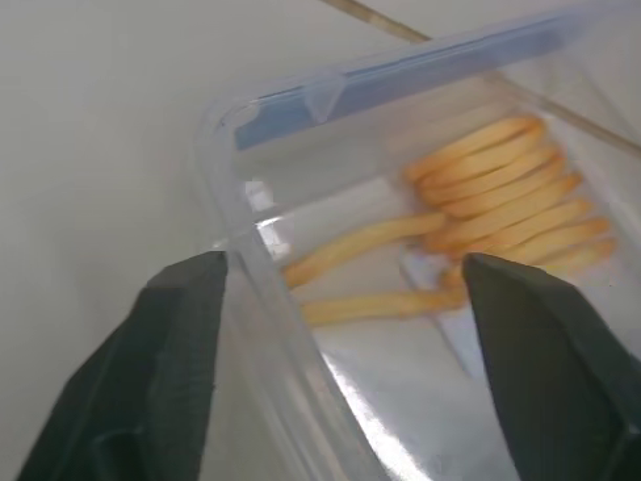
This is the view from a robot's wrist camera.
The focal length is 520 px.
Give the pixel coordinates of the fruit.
No fruit in view, so I can't say.
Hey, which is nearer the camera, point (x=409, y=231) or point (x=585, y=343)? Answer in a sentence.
Point (x=585, y=343) is closer.
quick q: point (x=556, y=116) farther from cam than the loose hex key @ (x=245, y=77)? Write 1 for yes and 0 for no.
I don't see the loose hex key anywhere in the frame.
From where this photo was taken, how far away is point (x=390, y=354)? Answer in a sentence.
The camera is 14.8 centimetres from point (x=390, y=354).
